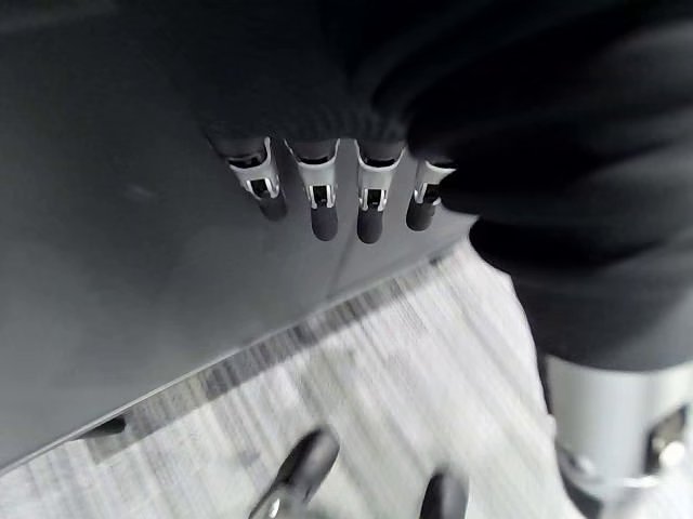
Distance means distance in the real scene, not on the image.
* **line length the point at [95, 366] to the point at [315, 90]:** 22.7 cm
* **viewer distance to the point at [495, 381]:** 65.2 cm
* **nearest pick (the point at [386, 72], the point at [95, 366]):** the point at [386, 72]
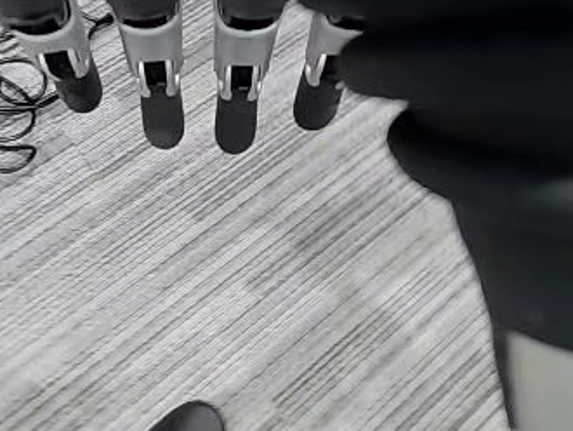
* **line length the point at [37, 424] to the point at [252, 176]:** 36.5 cm
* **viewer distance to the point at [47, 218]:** 59.8 cm
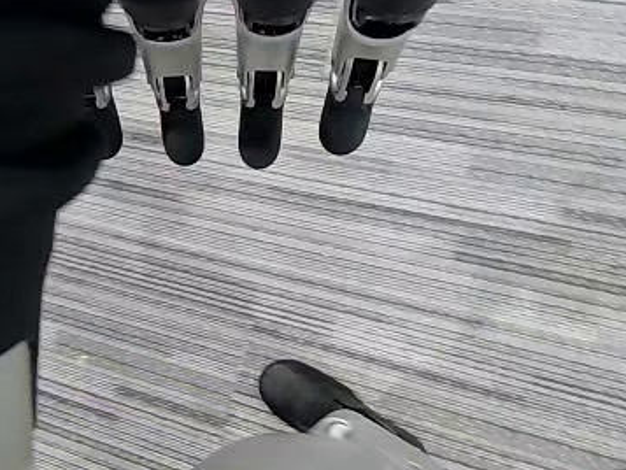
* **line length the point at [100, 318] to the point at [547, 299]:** 48.3 cm
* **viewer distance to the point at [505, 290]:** 61.2 cm
